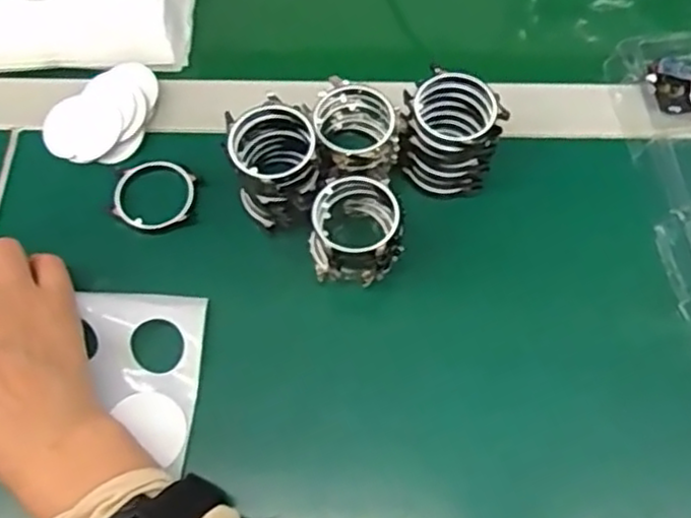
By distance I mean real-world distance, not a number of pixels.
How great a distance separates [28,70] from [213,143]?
0.14 m

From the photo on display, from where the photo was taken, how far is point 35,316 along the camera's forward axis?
0.34 metres

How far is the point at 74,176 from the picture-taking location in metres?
0.42

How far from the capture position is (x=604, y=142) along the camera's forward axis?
0.43 metres

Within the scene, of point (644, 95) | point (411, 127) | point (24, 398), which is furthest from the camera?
point (644, 95)

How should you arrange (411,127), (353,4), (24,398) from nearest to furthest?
1. (24,398)
2. (411,127)
3. (353,4)

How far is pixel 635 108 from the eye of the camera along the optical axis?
44.3 centimetres

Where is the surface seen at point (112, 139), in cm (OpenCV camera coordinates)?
(-14.0, -7.2, 42.4)

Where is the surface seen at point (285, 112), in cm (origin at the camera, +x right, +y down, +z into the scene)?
(-3.2, -7.9, 37.7)

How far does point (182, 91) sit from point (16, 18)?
0.346 ft

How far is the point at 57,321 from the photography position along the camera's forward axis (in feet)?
1.15

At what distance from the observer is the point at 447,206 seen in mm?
416

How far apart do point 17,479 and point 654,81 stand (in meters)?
0.42

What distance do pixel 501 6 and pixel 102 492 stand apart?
1.728ft

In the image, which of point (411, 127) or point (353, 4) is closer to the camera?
point (411, 127)

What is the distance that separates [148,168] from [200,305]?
9.5cm

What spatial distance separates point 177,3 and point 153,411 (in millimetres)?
265

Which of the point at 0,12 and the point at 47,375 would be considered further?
the point at 0,12

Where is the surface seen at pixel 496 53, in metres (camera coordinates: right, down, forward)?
(0.142, -0.194, 0.663)

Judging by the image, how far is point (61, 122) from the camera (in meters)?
0.44

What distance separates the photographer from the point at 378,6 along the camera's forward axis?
0.64 meters

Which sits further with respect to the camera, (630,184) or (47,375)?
(630,184)

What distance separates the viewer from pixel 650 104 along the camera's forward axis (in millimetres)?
442
